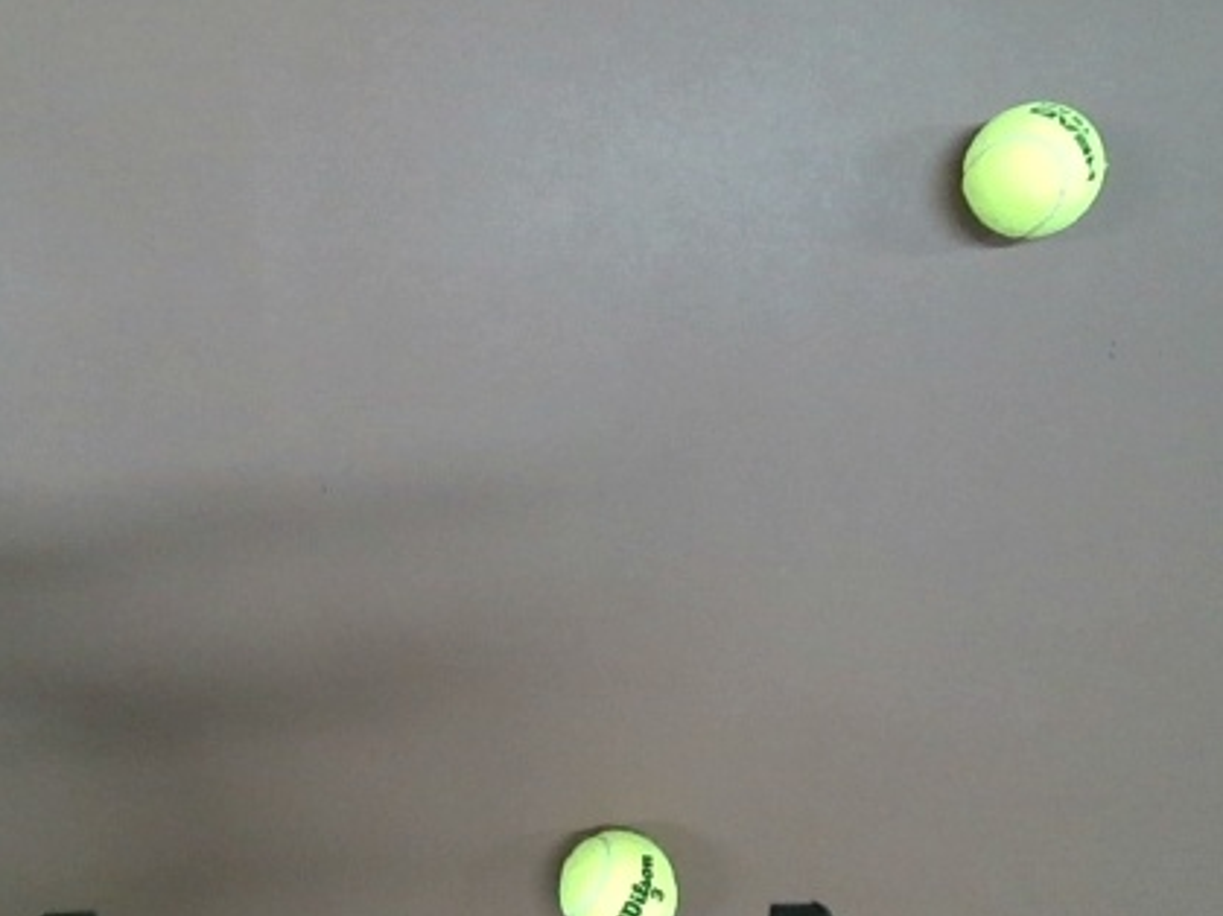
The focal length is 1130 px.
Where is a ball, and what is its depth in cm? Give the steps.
Location: (1034, 158)
Edge pixels: (1034, 103), (1034, 237)
Apparent span = 237 - 103 = 134 px
Actual span ≈ 6.6 cm
Distance = focal length · actual span / apparent span = 1130 · 6.6 / 134 = 55.7 cm
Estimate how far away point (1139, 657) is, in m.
0.660
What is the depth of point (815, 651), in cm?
66.4
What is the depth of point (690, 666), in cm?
66.7
